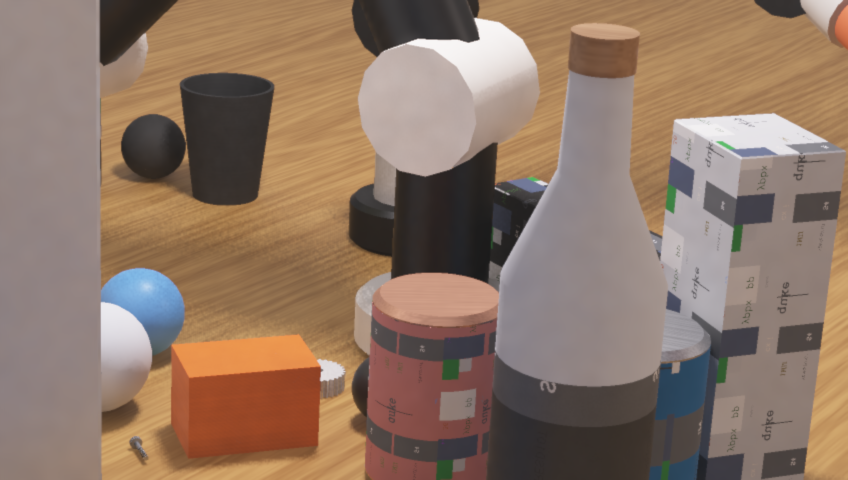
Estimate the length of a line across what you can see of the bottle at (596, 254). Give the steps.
Actual span ≈ 6.5 cm
Endpoints: (513, 249), (658, 259)
Span in pixels = √((658 - 513)² + (259 - 249)²) = 145 px
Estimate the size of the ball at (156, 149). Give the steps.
Actual span ≈ 5.1 cm
Endpoints: (130, 123), (175, 168)
Span in pixels = √((175 - 130)² + (168 - 123)²) = 64 px
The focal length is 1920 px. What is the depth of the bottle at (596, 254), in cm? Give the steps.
Distance = focal length · actual span / span in pixels = 1920 · 6.5 / 145 = 86.1 cm
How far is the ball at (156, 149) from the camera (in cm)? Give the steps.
Distance = focal length · actual span / span in pixels = 1920 · 5.1 / 64 = 153.0 cm
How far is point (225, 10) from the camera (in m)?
2.16
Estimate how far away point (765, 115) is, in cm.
106.7
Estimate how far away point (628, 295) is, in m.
0.84
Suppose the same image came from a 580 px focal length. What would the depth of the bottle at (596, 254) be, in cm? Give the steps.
Distance = focal length · actual span / span in pixels = 580 · 6.5 / 145 = 26.0 cm
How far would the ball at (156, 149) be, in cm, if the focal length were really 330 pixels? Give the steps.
Distance = focal length · actual span / span in pixels = 330 · 5.1 / 64 = 26.3 cm
